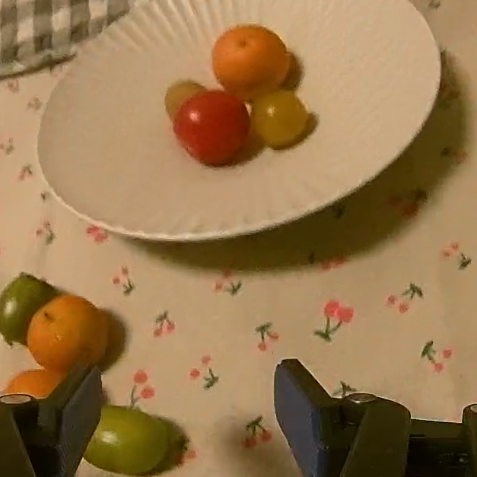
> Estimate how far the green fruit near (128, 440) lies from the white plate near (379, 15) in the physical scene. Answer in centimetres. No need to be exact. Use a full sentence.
Measured point to point, the white plate near (379, 15) and the green fruit near (128, 440) are 24 cm apart.
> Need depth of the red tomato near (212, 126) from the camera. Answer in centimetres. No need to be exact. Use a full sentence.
From the look of it, the red tomato near (212, 126) is 27 cm from the camera.
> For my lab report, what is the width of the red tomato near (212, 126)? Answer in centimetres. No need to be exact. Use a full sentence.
The estimated width of the red tomato near (212, 126) is 4 cm.
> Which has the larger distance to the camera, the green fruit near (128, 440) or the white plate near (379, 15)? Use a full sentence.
Between the green fruit near (128, 440) and the white plate near (379, 15), the object deeper in the scene is the white plate.
